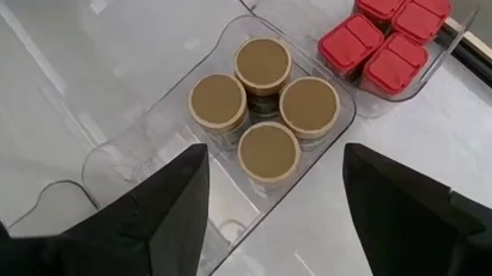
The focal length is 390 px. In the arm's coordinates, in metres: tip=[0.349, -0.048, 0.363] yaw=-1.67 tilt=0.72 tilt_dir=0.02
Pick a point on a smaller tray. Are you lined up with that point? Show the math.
Smaller tray: at (126, 159)
Where the gripper would land if it went straight down: (285, 218)
Gap right in the picture ≈ -0.200 m
Gap up in the picture ≈ 0.073 m
Picture right, in the arm's axes = (cos(yaw), sin(yaw)) = (cos(-1.67), sin(-1.67)) = (-0.099, -0.995)
Picture up, in the arm's axes = (-sin(yaw), cos(yaw)) = (0.995, -0.099)
Move = gap right × picture right + gap up × picture up = -0.200 × (-0.099, -0.995) + 0.073 × (0.995, -0.099) = (0.092, 0.192) m
Goal = tip + move = (0.349, -0.048) + (0.092, 0.192) = (0.441, 0.144) m
Distance to move = √(0.092² + 0.192²) = 0.213 m
Lined up (within 0.02 m)? 0.213 ≥ 0.02, so no
